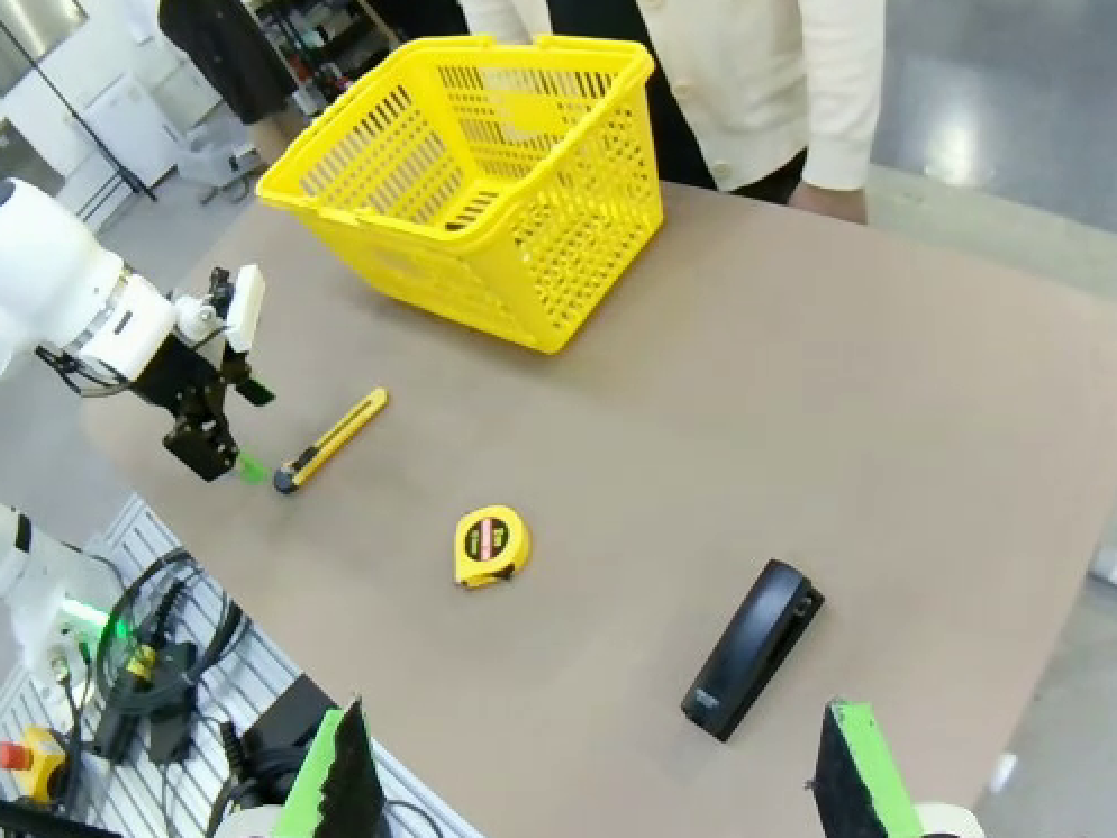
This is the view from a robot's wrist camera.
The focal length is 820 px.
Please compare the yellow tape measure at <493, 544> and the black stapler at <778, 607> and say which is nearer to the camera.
The black stapler is closer.
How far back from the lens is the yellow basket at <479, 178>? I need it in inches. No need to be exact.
I'd estimate 36 in.
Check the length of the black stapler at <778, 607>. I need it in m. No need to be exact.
0.11 m, roughly.
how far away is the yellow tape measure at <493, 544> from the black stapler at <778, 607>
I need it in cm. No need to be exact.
Around 24 cm.
